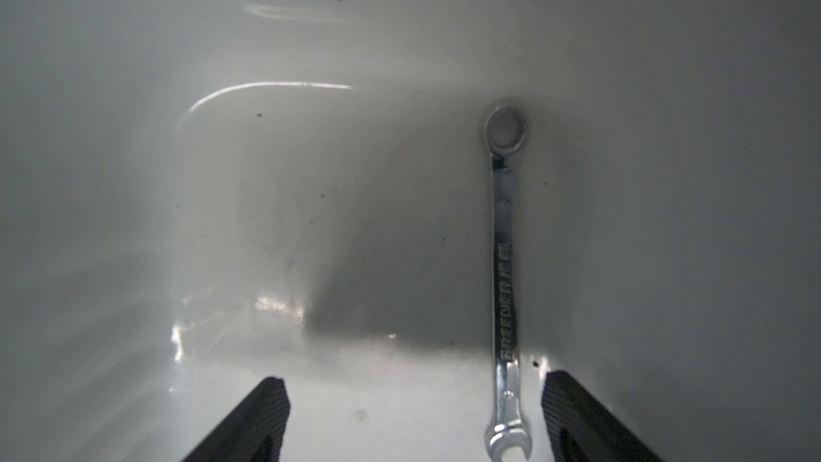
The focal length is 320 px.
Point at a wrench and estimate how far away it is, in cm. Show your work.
Position in the image: (507, 432)
Edges: (503, 107), (508, 448)
Size in the image = √((508 − 503)² + (448 − 107)²) = 341 px
Real size ≈ 11.9 cm
Distance = focal length × real size / size in the image = 320 × 11.9 / 341 = 11.2 cm
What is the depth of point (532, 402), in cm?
12.0
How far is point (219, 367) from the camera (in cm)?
11.3
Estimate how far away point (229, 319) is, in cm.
11.0
